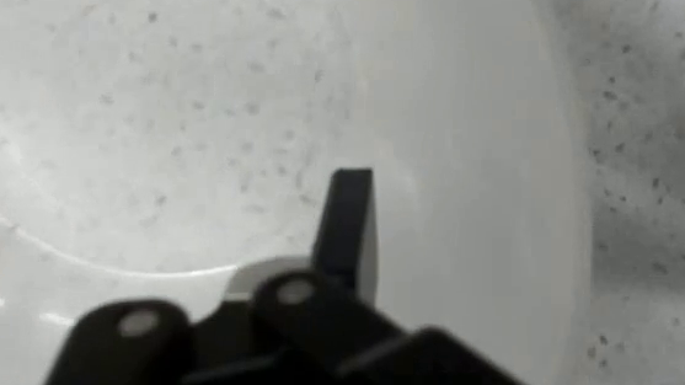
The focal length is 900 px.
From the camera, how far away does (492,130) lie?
0.211 metres

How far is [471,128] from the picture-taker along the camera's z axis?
0.701ft

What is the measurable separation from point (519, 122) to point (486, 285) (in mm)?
41

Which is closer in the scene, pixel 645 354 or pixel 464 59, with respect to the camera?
pixel 464 59

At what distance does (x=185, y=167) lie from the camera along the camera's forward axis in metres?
0.231

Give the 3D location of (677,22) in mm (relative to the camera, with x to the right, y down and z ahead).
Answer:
(78, -39, 199)

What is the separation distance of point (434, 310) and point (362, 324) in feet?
0.399

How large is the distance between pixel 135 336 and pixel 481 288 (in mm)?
123

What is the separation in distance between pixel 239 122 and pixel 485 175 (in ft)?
0.202

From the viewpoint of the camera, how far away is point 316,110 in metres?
0.220

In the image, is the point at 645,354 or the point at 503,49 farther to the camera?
the point at 645,354

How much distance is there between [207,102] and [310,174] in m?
0.031

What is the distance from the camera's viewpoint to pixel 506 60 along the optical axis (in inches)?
8.09

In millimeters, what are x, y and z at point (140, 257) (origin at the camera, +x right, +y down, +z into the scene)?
(-51, 16, 242)

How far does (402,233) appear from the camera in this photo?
22.6 centimetres

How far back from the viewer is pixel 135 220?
238 millimetres

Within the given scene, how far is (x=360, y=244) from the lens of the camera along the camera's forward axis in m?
0.134

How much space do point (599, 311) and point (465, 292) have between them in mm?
38

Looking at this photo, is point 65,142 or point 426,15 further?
point 65,142

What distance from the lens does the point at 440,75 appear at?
0.212m

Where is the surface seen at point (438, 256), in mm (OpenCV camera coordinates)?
(24, 16, 224)
